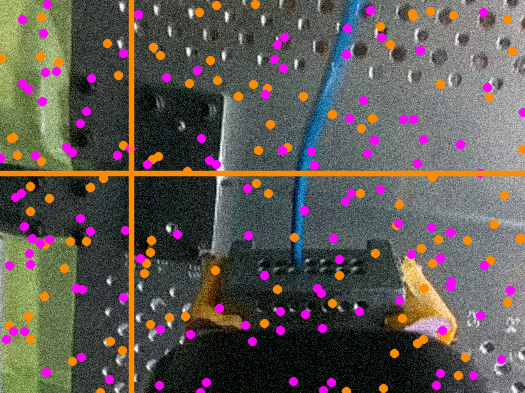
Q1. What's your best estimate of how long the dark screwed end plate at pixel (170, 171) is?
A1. 9.6 cm

